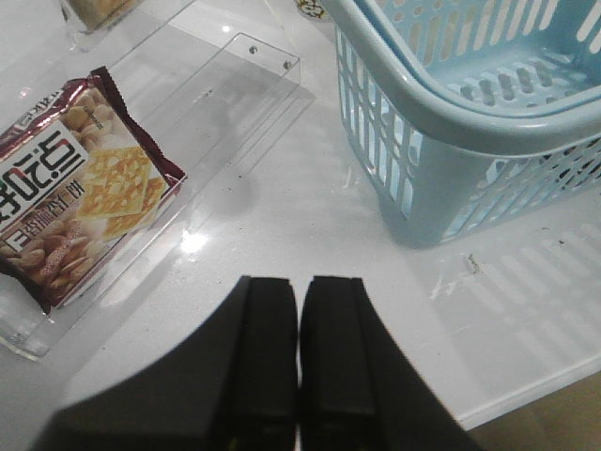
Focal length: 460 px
Compared with the spot at (198, 421), is the spot at (213, 307) closer to the camera?
Nope.
The spot at (213, 307) is how far from the spot at (198, 421)? Tell me briefly.
It's about 30.9 cm.
distance from camera to the spot at (407, 303)? Tell me briefly.
The depth is 35.8 cm.
Tell me: the spot at (285, 340) or the spot at (137, 160), which is nearer the camera? Tell me briefly.
The spot at (285, 340) sits closer.
